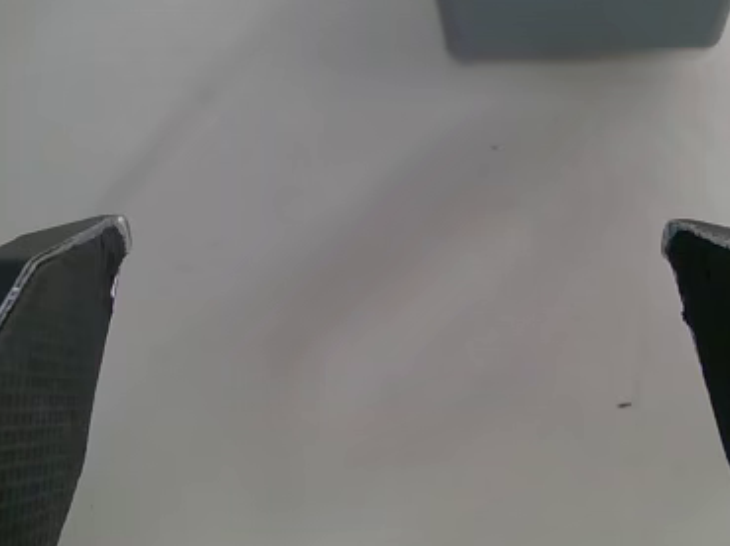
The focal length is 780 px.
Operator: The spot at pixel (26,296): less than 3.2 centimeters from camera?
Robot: no
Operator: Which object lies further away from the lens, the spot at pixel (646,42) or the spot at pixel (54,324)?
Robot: the spot at pixel (646,42)
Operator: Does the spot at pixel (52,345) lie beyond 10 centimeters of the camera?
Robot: no
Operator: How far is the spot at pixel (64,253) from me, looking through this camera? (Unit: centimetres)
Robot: 8 centimeters
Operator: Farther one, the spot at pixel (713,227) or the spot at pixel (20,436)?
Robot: the spot at pixel (713,227)
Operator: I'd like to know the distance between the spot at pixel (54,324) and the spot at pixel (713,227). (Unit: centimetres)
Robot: 8 centimeters
